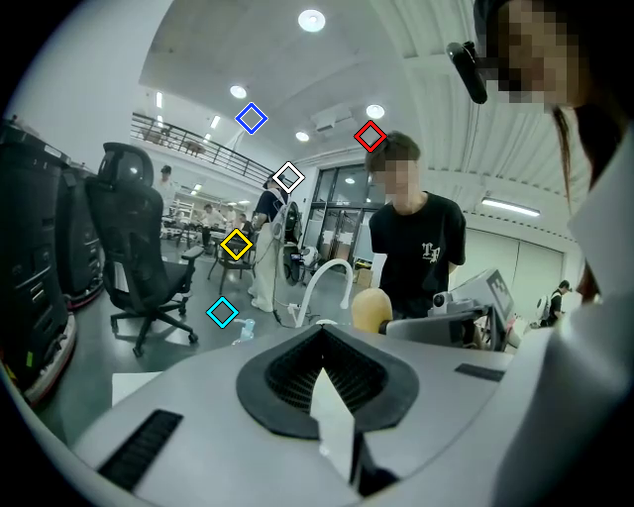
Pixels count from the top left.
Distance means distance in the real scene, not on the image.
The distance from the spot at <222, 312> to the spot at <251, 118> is 6.35 m.
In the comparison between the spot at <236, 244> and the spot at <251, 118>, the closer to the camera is the spot at <236, 244>.
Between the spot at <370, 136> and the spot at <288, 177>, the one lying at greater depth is the spot at <288, 177>.
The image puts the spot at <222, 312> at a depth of 1.27 m.
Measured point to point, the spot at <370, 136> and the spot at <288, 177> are 3.94 m apart.
